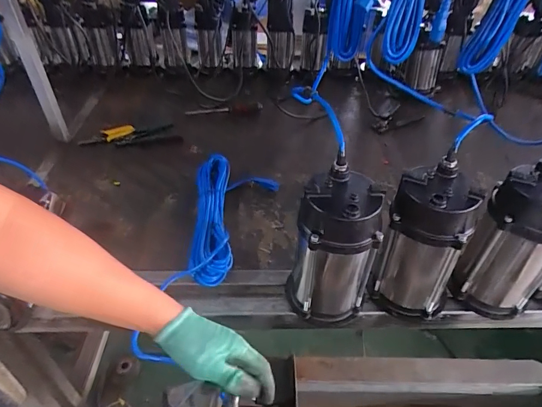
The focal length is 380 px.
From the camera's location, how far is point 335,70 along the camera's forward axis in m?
1.394

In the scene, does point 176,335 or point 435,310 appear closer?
point 176,335

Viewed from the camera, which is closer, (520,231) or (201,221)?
(520,231)

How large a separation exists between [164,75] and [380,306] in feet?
3.353

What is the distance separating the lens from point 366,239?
53.4 cm

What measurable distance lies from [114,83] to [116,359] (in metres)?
0.966

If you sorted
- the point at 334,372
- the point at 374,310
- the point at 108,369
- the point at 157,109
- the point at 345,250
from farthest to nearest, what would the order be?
the point at 108,369
the point at 157,109
the point at 374,310
the point at 334,372
the point at 345,250

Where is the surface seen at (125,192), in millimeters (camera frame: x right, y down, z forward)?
(-346, -27, 909)

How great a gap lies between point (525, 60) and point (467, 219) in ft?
3.619

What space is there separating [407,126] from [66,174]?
0.932 meters

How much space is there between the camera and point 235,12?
1.295 m

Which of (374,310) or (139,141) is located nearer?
(374,310)

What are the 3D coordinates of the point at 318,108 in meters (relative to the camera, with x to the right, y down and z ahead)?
(0.142, -0.282, 1.138)

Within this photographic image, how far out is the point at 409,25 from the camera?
2.191 feet

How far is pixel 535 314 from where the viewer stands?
2.293 ft

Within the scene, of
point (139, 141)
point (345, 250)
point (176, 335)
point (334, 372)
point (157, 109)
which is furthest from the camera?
point (157, 109)

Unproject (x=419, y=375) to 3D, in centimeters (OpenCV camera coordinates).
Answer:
(23.3, 26.9, 59.8)

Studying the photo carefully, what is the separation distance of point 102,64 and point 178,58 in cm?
25.7

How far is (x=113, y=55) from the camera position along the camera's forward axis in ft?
4.208

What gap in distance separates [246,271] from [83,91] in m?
0.879

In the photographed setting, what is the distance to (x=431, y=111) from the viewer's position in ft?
3.618

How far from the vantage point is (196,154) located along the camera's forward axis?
3.311ft

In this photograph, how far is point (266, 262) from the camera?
769mm
